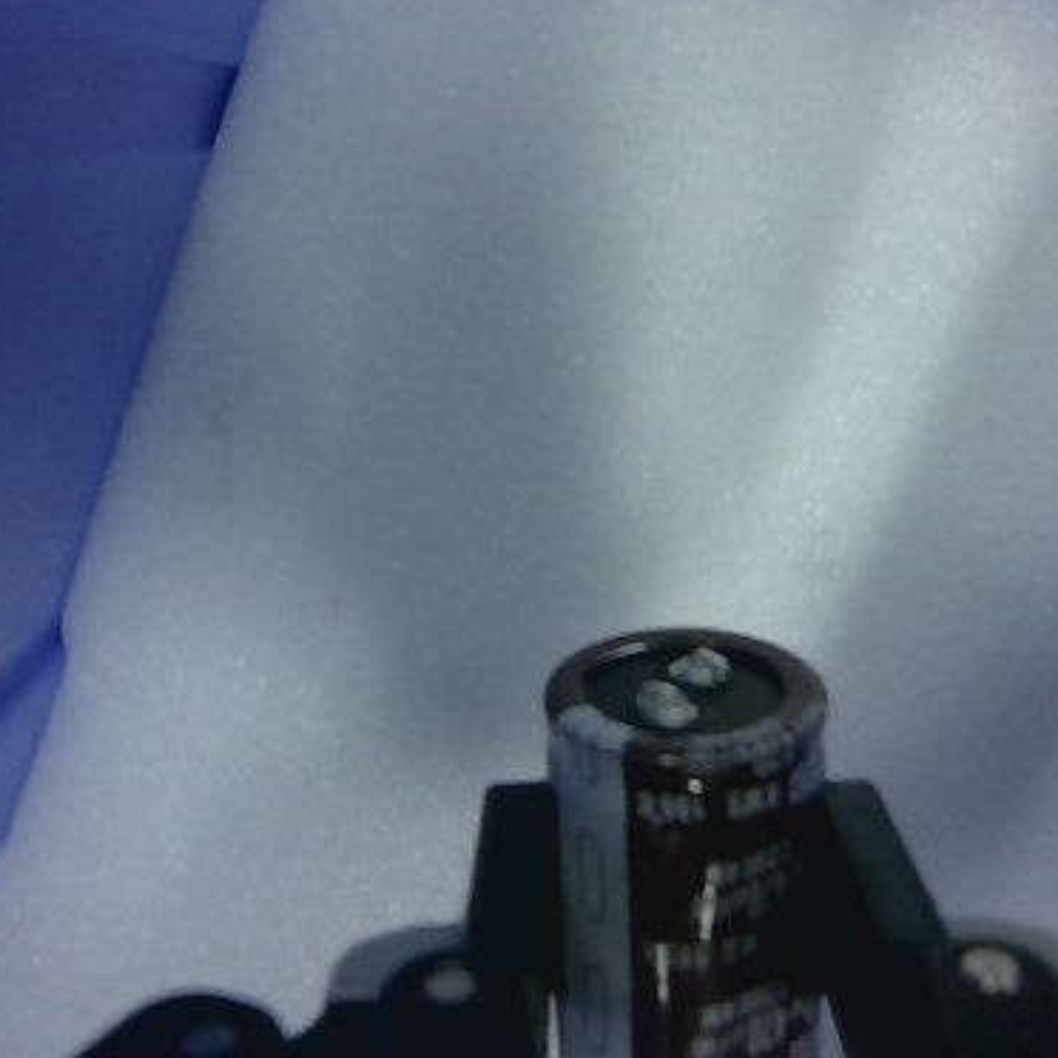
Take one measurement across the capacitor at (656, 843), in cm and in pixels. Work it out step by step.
Actual size ~ 2.5 cm
Opposite edges: (561, 843), (803, 843)
Size in pixels = 803 - 561 = 242 px
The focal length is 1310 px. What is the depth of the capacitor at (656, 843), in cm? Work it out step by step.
Distance from the camera = focal length * actual size / size in pixels = 1310 * 2.5 / 242 = 13.5 cm
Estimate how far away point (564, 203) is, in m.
0.201
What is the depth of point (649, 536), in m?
0.211
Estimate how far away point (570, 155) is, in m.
0.200
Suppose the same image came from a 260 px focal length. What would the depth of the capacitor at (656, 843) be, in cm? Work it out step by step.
Distance from the camera = focal length * actual size / size in pixels = 260 * 2.5 / 242 = 2.7 cm
